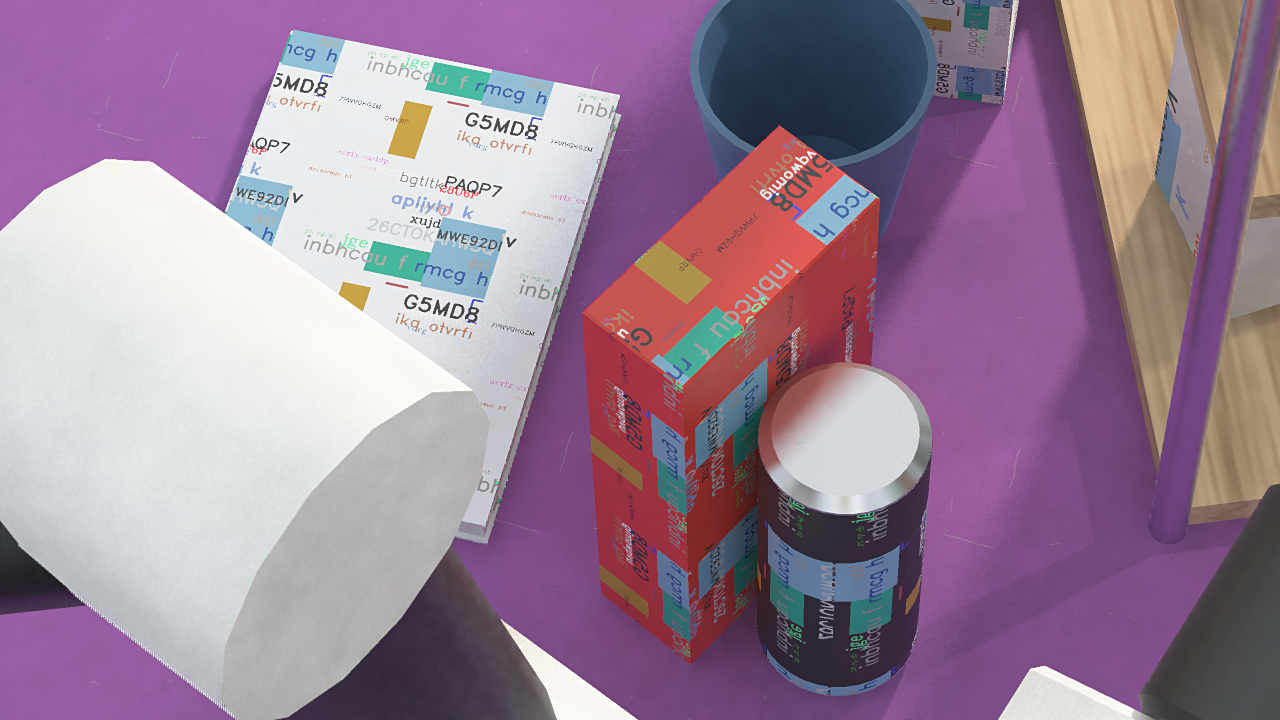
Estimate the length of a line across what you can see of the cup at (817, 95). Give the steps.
Actual size ≈ 8.2 cm
Edge pixels: (691, 52), (919, 130)
Apparent size = √((919 − 691)² + (130 − 52)²) = 241 px
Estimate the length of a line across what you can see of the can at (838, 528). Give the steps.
Actual size ≈ 5.2 cm
Edge pixels: (758, 528), (925, 530)
Apparent size = √((925 − 758)² + (530 − 528)²) = 167 px
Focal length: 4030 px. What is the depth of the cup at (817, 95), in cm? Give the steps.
Depth = focal length × actual size ÷ apparent size = 4030 × 8.2 ÷ 241 = 137.1 cm
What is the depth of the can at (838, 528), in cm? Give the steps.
Depth = focal length × actual size ÷ apparent size = 4030 × 5.2 ÷ 167 = 125.5 cm
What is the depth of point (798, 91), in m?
1.41
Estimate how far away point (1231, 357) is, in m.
1.37
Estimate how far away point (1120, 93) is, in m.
1.43
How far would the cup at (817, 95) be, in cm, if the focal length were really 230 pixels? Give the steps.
Depth = focal length × actual size ÷ apparent size = 230 × 8.2 ÷ 241 = 7.8 cm
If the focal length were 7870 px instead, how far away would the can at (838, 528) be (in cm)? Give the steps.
Depth = focal length × actual size ÷ apparent size = 7870 × 5.2 ÷ 167 = 245.1 cm
